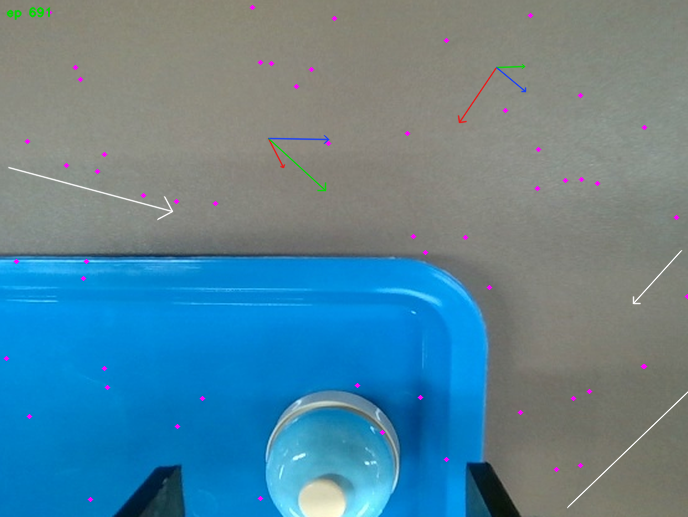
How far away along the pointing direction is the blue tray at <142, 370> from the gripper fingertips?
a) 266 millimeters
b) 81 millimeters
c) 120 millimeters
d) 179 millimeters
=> b
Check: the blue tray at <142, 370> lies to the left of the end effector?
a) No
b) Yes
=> b
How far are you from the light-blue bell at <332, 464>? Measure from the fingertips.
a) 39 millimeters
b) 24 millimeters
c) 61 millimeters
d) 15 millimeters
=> a
